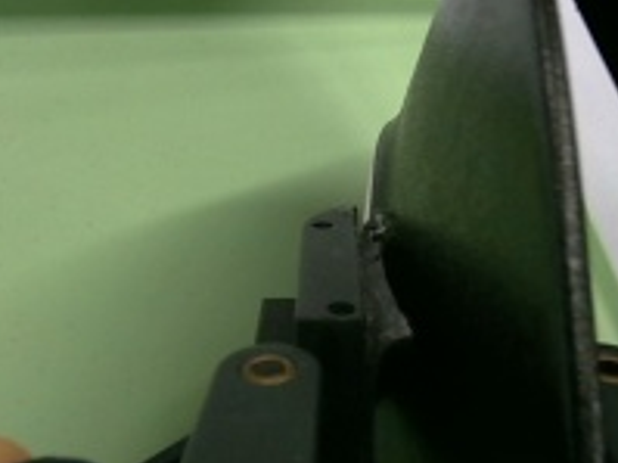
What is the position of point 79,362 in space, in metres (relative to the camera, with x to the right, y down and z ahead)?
(-0.054, 0.031, 0.163)

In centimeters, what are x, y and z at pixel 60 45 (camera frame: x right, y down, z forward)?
(-6.7, -5.1, 18.5)

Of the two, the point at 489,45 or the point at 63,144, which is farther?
the point at 63,144

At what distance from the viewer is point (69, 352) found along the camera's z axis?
0.162 metres

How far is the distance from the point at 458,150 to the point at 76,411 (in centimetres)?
11.4

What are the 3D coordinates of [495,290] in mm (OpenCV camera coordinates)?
(20, 6, 73)

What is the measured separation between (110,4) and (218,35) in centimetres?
4.1

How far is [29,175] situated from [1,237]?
18 millimetres

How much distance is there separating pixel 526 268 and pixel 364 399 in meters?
0.033

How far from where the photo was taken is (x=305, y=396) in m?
0.072

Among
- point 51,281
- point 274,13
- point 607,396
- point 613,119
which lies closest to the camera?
point 607,396

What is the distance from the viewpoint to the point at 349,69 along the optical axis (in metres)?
0.268

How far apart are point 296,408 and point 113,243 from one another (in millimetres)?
120

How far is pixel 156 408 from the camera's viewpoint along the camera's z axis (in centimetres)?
17.2

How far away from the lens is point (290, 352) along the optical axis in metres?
0.081

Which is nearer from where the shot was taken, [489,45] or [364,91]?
[489,45]

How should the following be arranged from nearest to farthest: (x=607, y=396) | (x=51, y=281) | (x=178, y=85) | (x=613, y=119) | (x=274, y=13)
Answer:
1. (x=607, y=396)
2. (x=51, y=281)
3. (x=178, y=85)
4. (x=274, y=13)
5. (x=613, y=119)

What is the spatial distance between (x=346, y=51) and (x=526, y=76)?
20.7cm

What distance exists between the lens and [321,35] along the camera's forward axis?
0.262 m

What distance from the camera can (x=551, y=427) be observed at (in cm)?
6.0

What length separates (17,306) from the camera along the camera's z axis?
157mm

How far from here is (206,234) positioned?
0.651 ft

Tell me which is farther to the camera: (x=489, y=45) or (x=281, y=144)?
(x=281, y=144)
